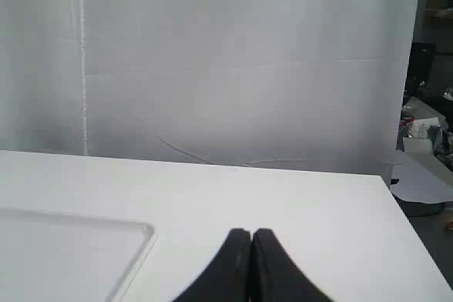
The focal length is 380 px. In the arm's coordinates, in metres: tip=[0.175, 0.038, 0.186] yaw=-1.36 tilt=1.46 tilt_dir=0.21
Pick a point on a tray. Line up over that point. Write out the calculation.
Tray: at (70, 266)
Spot straight below the gripper: below the image
Gap right in the image ≈ -0.191 m
Gap up in the image ≈ 0.251 m
Image right, in the arm's axes = (cos(yaw), sin(yaw)) = (cos(-1.36), sin(-1.36)) = (0.209, -0.978)
Image up, in the arm's axes = (-sin(yaw), cos(yaw)) = (0.978, 0.209)
Move = gap right × image right + gap up × image up = -0.191 × (0.209, -0.978) + 0.251 × (0.978, 0.209) = (0.206, 0.239) m
Goal = tip + move = (0.175, 0.038) + (0.206, 0.239) = (0.381, 0.277) m
Distance to move = √(0.206² + 0.239²) = 0.316 m
Lined up to begin with (within 0.02 m)? 0.316 ≥ 0.02, so no
